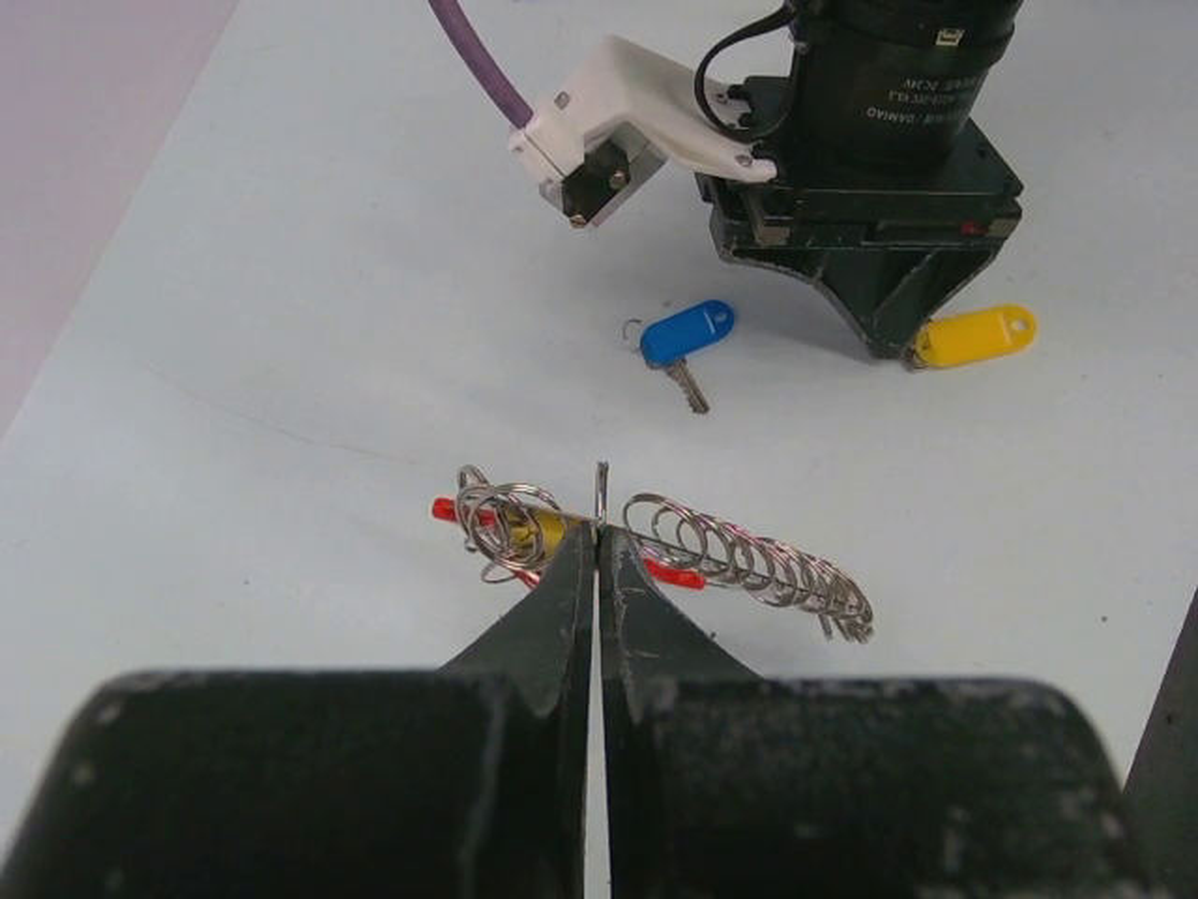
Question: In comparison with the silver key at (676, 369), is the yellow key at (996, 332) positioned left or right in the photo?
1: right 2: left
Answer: 1

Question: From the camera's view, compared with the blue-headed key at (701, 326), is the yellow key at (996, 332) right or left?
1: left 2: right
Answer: 2

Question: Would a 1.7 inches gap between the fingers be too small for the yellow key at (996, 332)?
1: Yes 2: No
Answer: 2

